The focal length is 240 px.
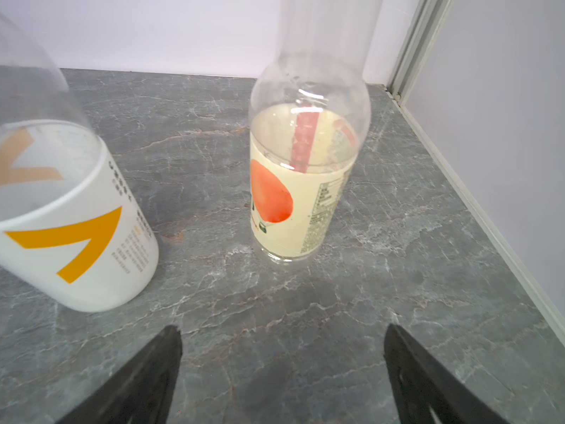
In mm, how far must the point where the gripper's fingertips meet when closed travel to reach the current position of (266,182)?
78

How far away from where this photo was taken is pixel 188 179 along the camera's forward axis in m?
0.255

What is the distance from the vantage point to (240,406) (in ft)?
0.485

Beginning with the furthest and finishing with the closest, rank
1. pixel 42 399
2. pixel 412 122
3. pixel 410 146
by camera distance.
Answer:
pixel 412 122 > pixel 410 146 > pixel 42 399

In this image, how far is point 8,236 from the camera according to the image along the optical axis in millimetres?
98

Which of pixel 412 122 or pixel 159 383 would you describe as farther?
pixel 412 122

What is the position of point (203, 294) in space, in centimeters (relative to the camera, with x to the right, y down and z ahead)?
(-6.1, 5.9, 18.5)

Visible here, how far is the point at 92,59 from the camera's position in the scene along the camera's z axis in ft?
1.268

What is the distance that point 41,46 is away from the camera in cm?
36.4

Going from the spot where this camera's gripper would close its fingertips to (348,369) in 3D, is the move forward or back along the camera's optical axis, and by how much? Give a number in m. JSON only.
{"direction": "forward", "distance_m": 0.068}

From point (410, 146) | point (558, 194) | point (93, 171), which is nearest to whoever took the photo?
point (93, 171)

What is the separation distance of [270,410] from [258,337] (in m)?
0.039

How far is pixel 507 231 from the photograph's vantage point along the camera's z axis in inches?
10.42

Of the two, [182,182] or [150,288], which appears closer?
[150,288]

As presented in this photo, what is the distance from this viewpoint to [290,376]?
159mm

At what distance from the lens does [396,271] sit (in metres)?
0.212

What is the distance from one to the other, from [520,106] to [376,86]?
0.216 metres

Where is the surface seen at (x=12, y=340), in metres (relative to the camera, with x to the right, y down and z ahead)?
(-0.178, 0.079, 0.157)

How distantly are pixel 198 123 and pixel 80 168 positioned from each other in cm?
22.9

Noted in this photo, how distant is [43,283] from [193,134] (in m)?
0.220

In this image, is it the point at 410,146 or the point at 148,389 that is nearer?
the point at 148,389

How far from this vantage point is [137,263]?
0.525 feet

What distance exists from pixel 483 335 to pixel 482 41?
0.354 m

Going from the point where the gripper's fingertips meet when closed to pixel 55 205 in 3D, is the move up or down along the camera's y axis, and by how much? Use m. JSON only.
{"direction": "up", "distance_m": 0.051}

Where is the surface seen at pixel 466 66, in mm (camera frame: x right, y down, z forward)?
(269, -198, 344)

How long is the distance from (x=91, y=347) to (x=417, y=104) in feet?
1.711

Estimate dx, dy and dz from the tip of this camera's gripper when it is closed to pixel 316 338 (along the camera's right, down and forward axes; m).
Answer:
(0.025, 0.037, 0.077)
